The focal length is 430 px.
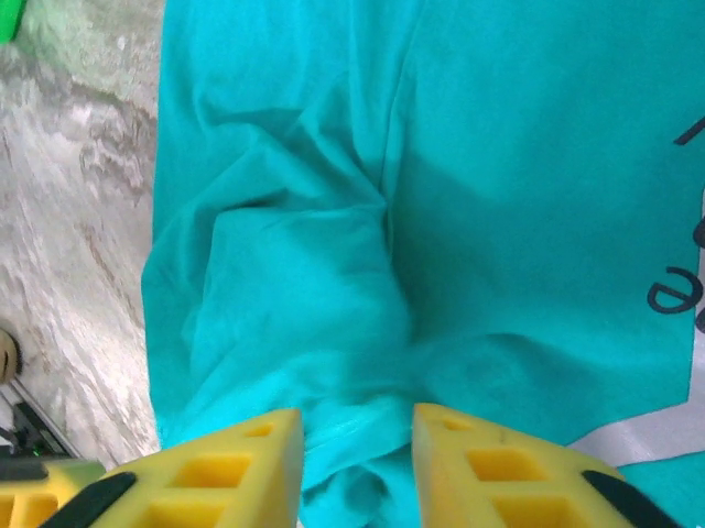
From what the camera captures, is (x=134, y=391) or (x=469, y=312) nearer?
(x=469, y=312)

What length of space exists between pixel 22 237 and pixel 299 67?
16.39 inches

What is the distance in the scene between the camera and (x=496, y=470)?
0.238 ft

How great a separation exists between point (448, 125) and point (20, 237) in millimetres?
495

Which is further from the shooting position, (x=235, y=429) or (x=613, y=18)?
(x=613, y=18)

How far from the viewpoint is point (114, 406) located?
1.154ft

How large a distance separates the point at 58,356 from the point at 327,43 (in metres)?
0.40

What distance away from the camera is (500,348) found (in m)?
0.15

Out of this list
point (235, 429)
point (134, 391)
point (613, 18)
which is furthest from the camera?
point (134, 391)

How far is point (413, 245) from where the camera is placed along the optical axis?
6.61 inches

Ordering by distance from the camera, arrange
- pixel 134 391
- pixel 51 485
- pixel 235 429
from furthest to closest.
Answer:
pixel 134 391 > pixel 51 485 > pixel 235 429

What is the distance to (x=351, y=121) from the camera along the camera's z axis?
7.37 inches

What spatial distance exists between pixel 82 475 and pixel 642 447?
0.650ft

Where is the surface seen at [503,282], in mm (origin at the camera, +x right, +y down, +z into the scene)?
(52, 6, 148)

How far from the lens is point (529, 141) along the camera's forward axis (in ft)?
0.47

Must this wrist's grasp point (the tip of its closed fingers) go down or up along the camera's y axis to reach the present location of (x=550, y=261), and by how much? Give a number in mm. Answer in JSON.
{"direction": "up", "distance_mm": 36}

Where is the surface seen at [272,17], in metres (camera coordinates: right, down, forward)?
(-0.041, -0.123, 0.212)

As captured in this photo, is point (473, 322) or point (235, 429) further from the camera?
point (473, 322)

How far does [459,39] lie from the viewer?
15.5 centimetres

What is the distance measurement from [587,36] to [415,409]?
123mm

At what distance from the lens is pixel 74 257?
0.38m

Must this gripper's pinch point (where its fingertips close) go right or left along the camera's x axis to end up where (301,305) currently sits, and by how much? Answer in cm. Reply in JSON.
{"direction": "left", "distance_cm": 2.1}

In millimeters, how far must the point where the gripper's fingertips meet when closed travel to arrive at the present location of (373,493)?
75

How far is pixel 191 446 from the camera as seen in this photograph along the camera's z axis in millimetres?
73

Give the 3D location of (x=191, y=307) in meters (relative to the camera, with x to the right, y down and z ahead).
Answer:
(-0.093, 0.025, 0.245)

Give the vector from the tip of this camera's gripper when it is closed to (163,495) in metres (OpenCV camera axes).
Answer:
(-0.027, -0.003, -0.034)

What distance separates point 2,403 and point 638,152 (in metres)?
0.67
